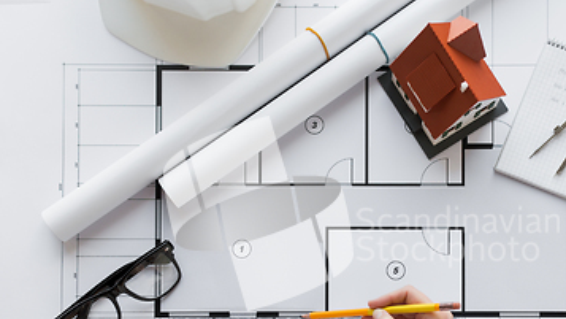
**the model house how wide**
0.131 meters

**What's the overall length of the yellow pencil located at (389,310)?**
0.182 meters

